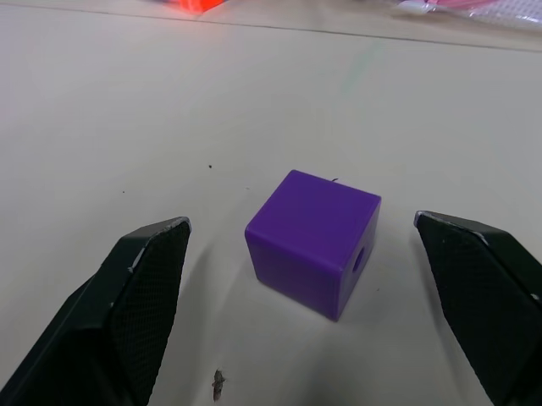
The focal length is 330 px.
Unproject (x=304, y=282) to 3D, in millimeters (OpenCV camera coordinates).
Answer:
(9, 23, 91)

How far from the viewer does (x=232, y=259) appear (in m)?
0.117

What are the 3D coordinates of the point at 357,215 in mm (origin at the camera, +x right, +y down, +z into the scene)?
(24, 4, 90)

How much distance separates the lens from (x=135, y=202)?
142mm

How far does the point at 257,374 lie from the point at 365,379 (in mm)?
29

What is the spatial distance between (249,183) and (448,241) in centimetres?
8.2

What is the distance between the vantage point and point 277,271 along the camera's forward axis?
0.314 feet

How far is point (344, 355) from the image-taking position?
0.091m

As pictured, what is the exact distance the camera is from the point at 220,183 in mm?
145

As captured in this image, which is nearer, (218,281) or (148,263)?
(148,263)

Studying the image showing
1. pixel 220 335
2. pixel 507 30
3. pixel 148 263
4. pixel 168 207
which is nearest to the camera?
pixel 148 263

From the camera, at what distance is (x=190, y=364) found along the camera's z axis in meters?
0.094

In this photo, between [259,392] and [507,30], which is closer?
[259,392]

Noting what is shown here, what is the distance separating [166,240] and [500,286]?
74 mm

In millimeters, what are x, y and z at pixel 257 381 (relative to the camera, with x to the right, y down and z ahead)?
(-4, 49, 89)

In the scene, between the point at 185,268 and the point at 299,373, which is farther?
the point at 185,268

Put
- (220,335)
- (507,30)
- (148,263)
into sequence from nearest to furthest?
(148,263), (220,335), (507,30)

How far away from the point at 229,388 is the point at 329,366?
27mm

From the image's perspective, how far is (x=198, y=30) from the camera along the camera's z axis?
0.273 metres

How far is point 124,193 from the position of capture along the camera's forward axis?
0.147m

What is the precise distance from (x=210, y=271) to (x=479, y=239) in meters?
0.081

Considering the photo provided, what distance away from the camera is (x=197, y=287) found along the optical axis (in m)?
0.111

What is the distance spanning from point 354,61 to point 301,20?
0.265 feet
